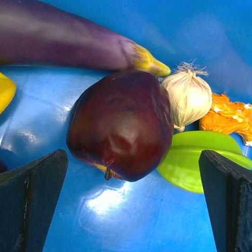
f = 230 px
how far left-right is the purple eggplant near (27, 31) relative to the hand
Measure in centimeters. left by 7 centimeters
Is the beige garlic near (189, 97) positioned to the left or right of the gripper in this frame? right
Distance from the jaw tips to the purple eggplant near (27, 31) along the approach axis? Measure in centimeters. 6 centimeters
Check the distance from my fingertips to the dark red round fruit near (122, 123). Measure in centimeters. 2 centimeters
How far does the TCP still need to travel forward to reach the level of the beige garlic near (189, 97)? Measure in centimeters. 6 centimeters
